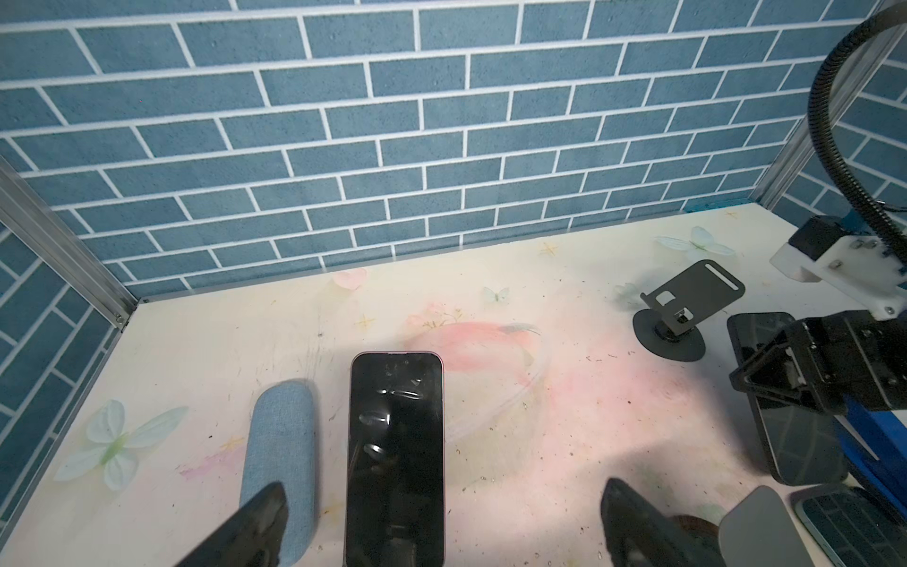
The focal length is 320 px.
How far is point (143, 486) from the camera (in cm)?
31.4
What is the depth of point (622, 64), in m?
0.44
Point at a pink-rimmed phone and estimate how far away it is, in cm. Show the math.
Position in the image: (395, 442)
Opposite edges: (348, 458), (443, 460)
Size in the image = √((443 − 348)² + (460 − 458)²) = 95 px
True size ≈ 6.9 cm
Distance from the camera = focal length × true size ÷ size in the image = 320 × 6.9 ÷ 95 = 23.2 cm
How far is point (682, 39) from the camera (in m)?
0.43
